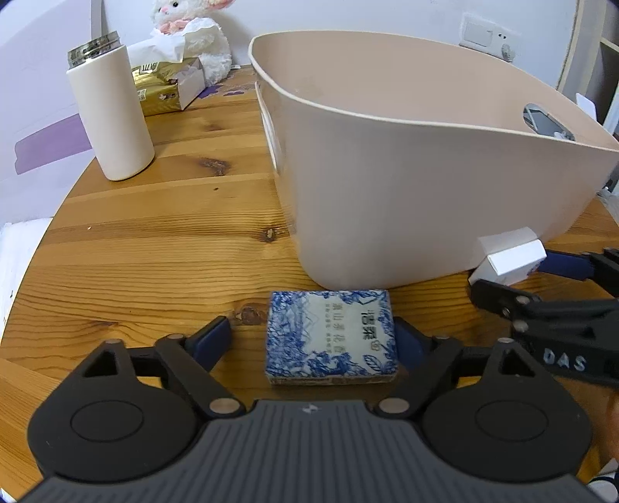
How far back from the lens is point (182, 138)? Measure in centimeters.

About 29.9 centimetres.

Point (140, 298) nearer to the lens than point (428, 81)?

yep

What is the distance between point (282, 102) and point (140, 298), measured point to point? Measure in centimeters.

Somewhere around 15.5 centimetres.

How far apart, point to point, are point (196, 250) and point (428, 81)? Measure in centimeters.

Roughly 27.9 centimetres.

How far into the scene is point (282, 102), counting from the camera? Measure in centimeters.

It's roughly 8.6 centimetres from the lens.

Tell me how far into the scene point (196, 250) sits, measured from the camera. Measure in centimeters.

About 19.4 centimetres from the camera.

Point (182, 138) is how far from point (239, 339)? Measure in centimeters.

Estimated: 25.8 centimetres.

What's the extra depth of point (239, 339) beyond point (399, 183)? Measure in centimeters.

Looks like 6.2 centimetres.

